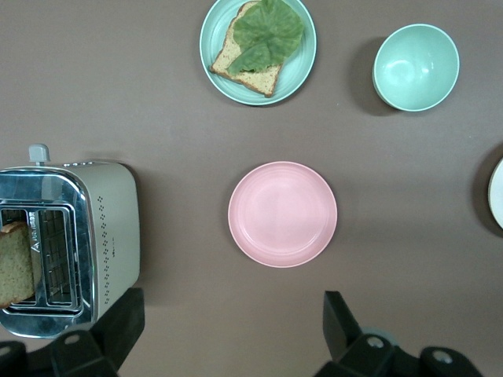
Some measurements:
the pale pink plate real width (cm) = 20.2
the pale pink plate observed depth (cm) = 57.8
